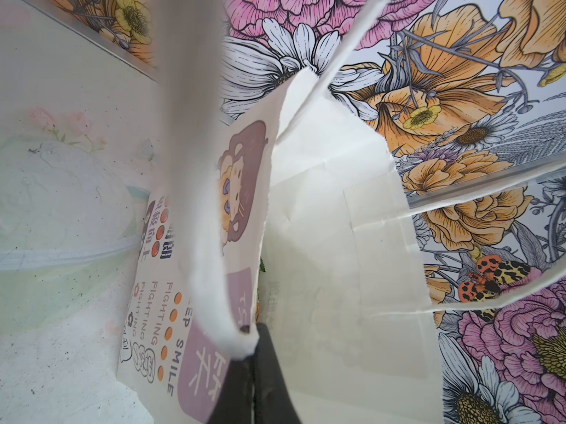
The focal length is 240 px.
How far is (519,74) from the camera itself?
17.37 inches

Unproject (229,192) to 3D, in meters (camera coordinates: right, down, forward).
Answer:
(-0.032, -0.011, 0.138)

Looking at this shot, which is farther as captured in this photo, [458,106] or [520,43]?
[458,106]

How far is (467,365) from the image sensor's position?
0.67 m

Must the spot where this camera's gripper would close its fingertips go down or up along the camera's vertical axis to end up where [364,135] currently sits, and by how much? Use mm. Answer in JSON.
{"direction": "up", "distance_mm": 111}

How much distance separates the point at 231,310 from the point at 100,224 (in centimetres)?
26.1

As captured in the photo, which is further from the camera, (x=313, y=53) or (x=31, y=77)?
(x=313, y=53)

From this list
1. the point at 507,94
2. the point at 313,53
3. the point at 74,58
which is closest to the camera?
the point at 74,58

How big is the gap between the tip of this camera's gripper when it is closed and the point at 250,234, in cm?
4.2

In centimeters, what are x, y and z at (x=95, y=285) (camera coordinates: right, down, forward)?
(-21.3, 7.8, 24.9)

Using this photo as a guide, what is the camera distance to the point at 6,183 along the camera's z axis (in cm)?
21.3

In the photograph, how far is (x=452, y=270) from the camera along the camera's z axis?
2.409ft

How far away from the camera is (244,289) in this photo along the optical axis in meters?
0.10

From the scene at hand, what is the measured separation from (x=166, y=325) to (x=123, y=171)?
219 millimetres

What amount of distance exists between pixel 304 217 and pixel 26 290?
0.961ft

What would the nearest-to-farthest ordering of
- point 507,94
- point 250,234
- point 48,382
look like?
point 250,234
point 48,382
point 507,94

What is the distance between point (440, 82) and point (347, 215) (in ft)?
1.17

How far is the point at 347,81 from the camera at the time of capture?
434mm

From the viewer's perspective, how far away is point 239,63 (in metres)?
0.39

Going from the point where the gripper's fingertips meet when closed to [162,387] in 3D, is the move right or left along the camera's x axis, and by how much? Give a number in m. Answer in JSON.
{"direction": "left", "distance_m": 0.072}

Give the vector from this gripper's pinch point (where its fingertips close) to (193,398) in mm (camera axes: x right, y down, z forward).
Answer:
(-38, 50, 37)

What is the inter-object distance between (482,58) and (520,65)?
0.220 ft

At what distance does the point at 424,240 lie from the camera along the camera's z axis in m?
0.80

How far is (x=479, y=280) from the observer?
2.266 ft

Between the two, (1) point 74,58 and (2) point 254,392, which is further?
(1) point 74,58

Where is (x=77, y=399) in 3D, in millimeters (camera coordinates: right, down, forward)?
(-204, 175, 218)

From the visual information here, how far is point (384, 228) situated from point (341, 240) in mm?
43
